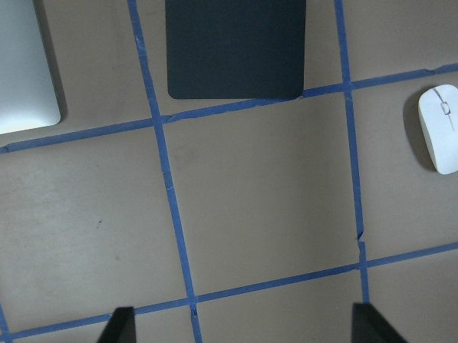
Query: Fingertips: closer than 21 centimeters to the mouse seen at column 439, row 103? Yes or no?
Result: no
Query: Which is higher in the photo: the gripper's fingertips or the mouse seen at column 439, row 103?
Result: the mouse seen at column 439, row 103
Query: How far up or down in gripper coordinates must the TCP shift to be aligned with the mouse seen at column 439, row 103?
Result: up: 13.2 centimeters
